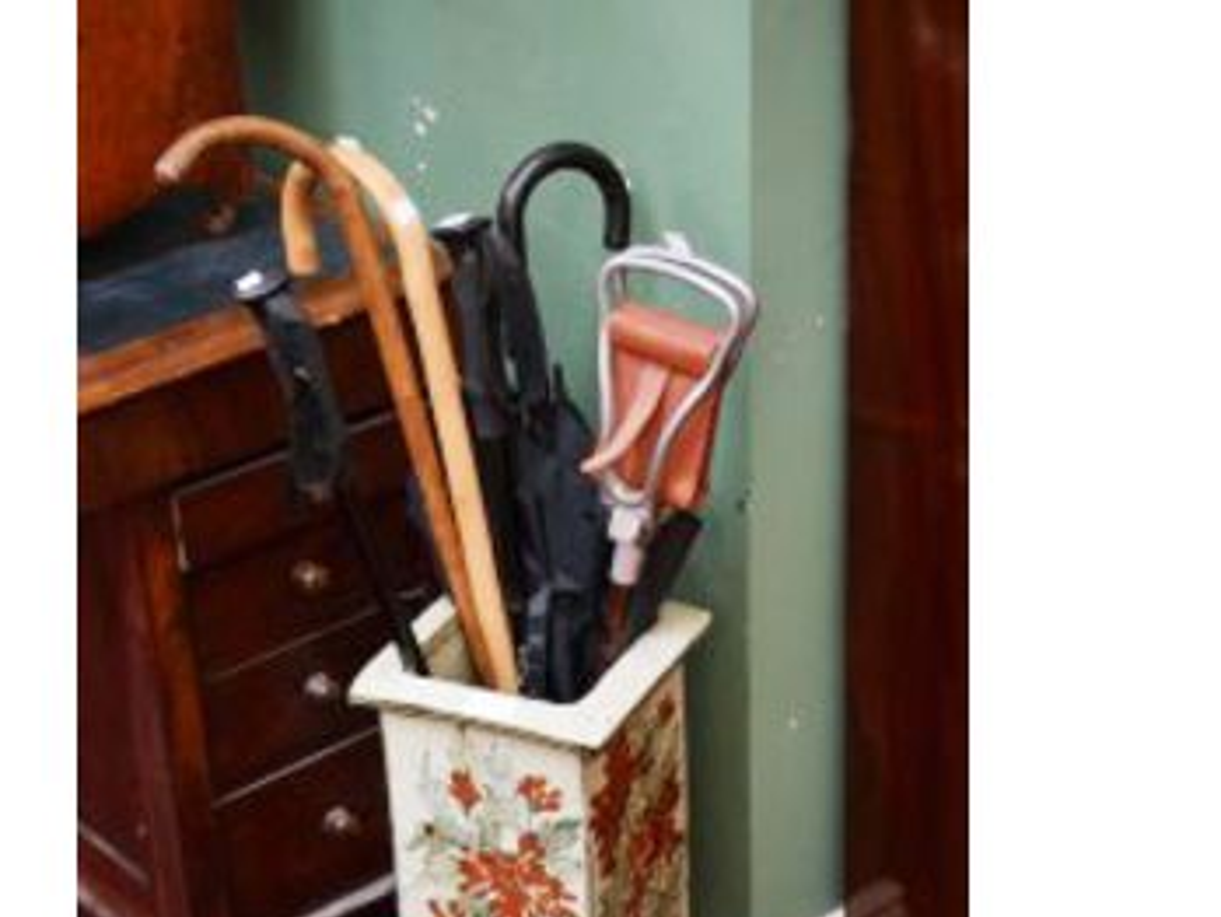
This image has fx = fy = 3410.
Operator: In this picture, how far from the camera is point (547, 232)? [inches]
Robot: Approximately 125.1 inches.
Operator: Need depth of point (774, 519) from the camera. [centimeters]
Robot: It's roughly 312.4 centimeters from the lens.
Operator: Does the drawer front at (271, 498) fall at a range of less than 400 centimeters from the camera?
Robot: Yes.
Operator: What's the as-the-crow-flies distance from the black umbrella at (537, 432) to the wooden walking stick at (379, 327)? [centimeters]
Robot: It comes to 18.1 centimeters.
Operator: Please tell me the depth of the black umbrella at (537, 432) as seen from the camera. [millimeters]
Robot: About 3017 millimeters from the camera.
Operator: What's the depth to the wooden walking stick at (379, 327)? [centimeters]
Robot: Roughly 293.3 centimeters.
